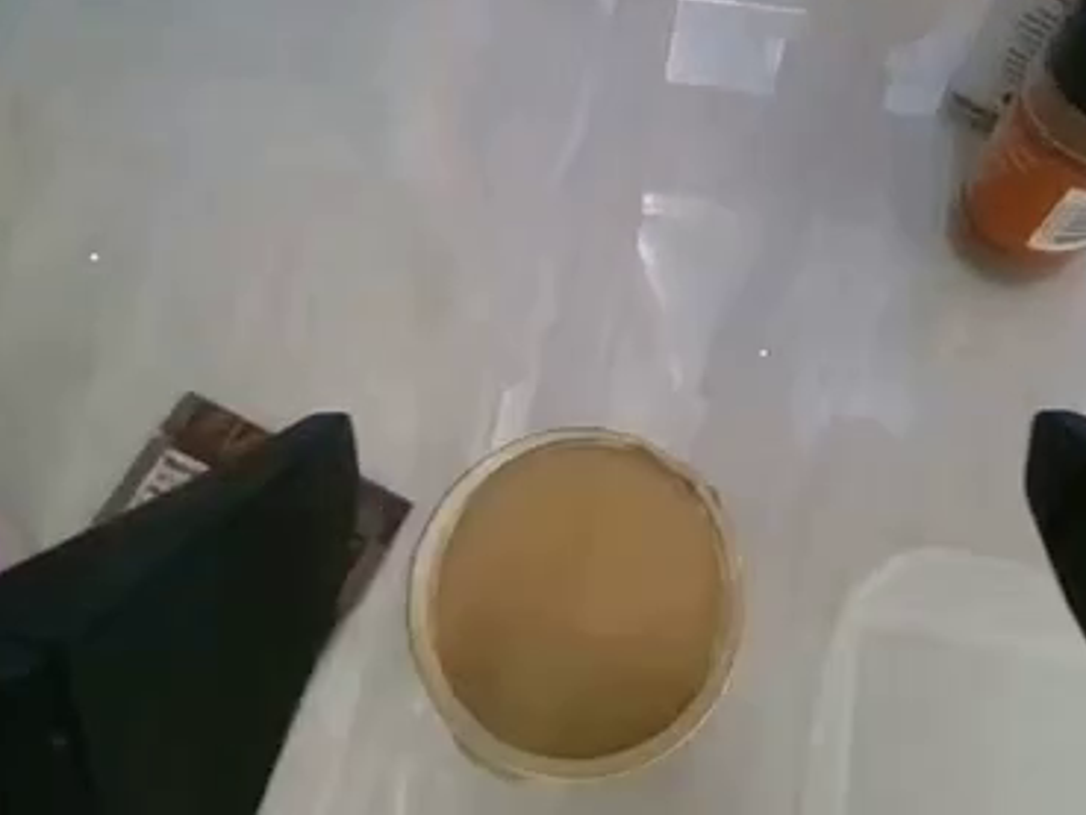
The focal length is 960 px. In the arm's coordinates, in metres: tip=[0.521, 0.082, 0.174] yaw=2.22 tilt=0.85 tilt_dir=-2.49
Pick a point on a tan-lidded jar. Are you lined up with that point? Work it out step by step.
Tan-lidded jar: at (578, 604)
Spot straight below the gripper: (672, 568)
Offset right in the picture ≈ -0.016 m
Offset up in the picture ≈ -0.007 m
Picture right, in the arm's axes = (cos(yaw), sin(yaw)) = (cos(2.22), sin(2.22)) = (-0.605, 0.797)
Picture up, in the arm's axes = (-sin(yaw), cos(yaw)) = (-0.797, -0.605)
Move = offset right × picture right + offset up × picture up = -0.016 × (-0.605, 0.797) + (-0.007) × (-0.797, -0.605) = (0.015, -0.009) m
Target = tip + move = (0.521, 0.082) + (0.015, -0.009) = (0.536, 0.073) m
Length of the move = √(0.015² + (-0.009)²) = 0.017 m
Lined up (within 0.02 m)? 0.017 < 0.02, so yes
